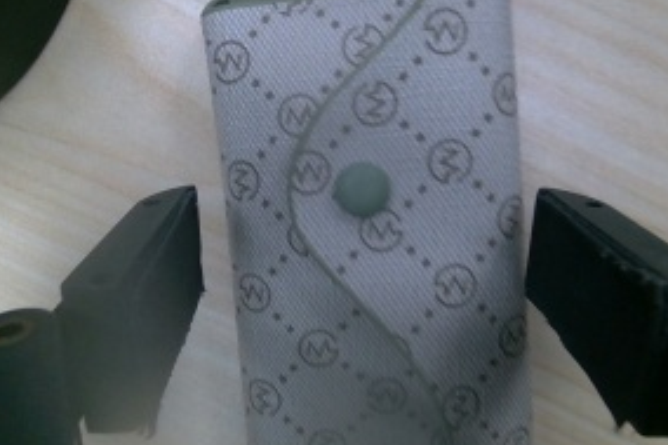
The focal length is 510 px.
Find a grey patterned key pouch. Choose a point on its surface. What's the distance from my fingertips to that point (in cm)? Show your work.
Where the fingertips would meet: pixel (359, 217), depth ~ 11.2 cm
Grey patterned key pouch: pixel (363, 74), depth ~ 9.4 cm
Ahead = object depth - fingertip depth = 9.4 - 11.2 = -1.8 cm
Right of the fingertips ~ -0.1 cm
Down from the fingertips ~ -2.8 cm
Total distance = sqrt(ahead**2 + right**2 + down**2) = sqrt((-1.8)**2 + (-0.1)**2 + (-2.8)**2) = 3.3 cm
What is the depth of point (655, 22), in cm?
11.5
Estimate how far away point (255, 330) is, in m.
0.111
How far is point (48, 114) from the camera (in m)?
0.128
